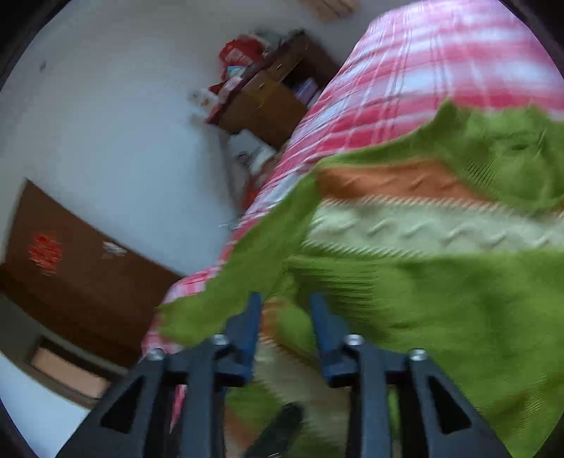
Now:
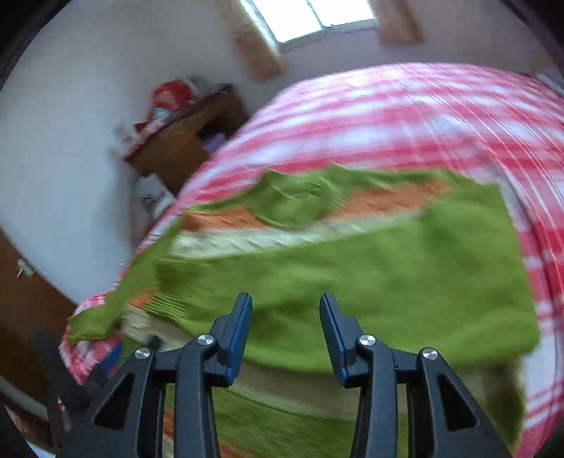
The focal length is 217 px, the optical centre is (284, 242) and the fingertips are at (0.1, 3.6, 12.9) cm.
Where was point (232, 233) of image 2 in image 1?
[427, 210]
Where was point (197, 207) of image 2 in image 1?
[336, 158]
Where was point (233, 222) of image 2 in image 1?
[419, 188]
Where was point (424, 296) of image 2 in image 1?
out of view
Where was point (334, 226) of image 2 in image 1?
out of view
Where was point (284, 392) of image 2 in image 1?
out of view
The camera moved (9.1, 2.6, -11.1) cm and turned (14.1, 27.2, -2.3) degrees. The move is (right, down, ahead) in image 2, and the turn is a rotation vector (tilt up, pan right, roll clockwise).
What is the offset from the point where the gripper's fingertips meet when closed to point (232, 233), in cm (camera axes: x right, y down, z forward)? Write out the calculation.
Same point in image 1: (427, 210)
Lens distortion: too large to triangulate
Depth ~ 26.0 cm
Right of the camera = (x - centre x) * depth / focal length = (232 - 284) * 26.0 / 217 = -6.2 cm
Down from the camera = (y - centre y) * depth / focal length = (233 - 242) * 26.0 / 217 = -1.1 cm
From the fingertips = (right, down, depth) - fingertips = (-6.2, -1.1, 26.0) - (0.1, 3.6, 12.9) = (-6.3, -4.7, 13.1) cm
Between the fingers? no
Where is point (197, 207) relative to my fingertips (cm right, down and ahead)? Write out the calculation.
Same point in image 1: (336, 158)
Lens distortion: too large to triangulate
Depth ~ 31.7 cm
Right of the camera ~ -13.5 cm
Down from the camera ~ -5.5 cm
From the fingertips = (right, down, depth) - fingertips = (-13.5, -5.5, 31.7) - (0.1, 3.6, 12.9) = (-13.6, -9.1, 18.8) cm
Between the fingers? no
